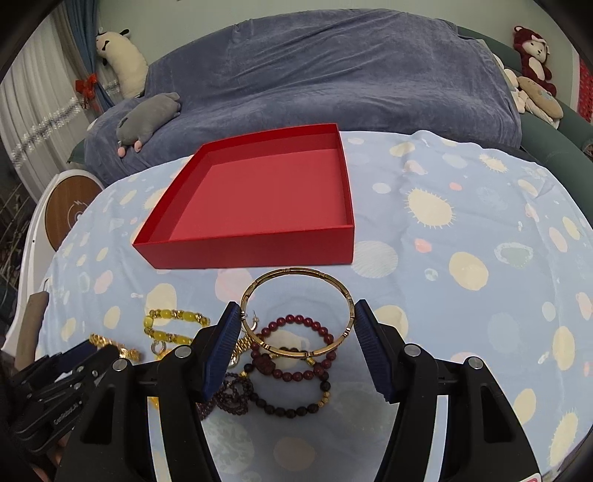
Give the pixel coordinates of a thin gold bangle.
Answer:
[296, 312]

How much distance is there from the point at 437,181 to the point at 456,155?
11.6 centimetres

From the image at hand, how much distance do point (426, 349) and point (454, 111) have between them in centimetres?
95.0

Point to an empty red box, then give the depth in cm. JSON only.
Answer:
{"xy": [258, 196], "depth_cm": 30.4}

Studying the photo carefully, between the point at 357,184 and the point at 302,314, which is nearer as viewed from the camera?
the point at 302,314

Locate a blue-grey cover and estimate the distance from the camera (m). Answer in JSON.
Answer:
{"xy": [334, 73], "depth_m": 0.851}

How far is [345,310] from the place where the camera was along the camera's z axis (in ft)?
0.60

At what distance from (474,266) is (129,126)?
4.473 feet

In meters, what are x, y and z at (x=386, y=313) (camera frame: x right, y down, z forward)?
(0.072, 0.052, 0.174)

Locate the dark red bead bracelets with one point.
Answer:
(293, 348)

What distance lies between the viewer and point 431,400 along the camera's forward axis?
49 mm

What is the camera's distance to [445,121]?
657 mm

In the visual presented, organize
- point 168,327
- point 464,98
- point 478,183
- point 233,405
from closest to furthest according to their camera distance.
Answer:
point 233,405, point 168,327, point 478,183, point 464,98

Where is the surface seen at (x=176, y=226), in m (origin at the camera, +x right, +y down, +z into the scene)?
(-0.174, -0.033, 0.297)

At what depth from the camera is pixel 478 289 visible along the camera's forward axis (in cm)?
16.6

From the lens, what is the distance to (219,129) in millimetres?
789

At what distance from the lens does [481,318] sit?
14.8 cm

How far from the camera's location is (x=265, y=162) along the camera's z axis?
14.31 inches

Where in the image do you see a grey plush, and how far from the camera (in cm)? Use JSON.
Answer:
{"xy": [148, 118], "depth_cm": 85.5}

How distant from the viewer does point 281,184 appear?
0.31 metres

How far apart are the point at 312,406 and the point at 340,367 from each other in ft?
0.12

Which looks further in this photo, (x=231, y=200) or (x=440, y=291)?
(x=231, y=200)
